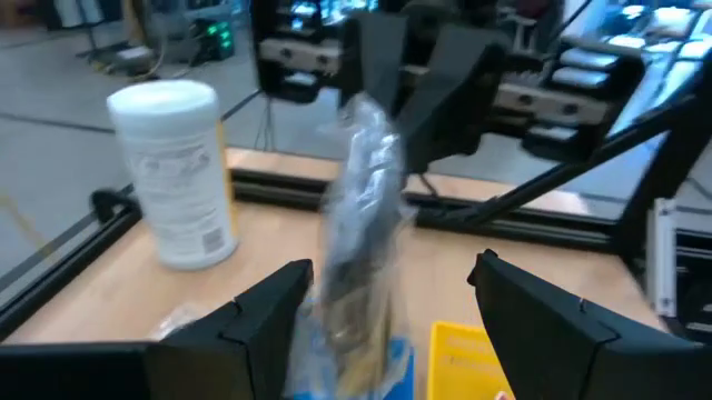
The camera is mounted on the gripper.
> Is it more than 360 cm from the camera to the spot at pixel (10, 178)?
no
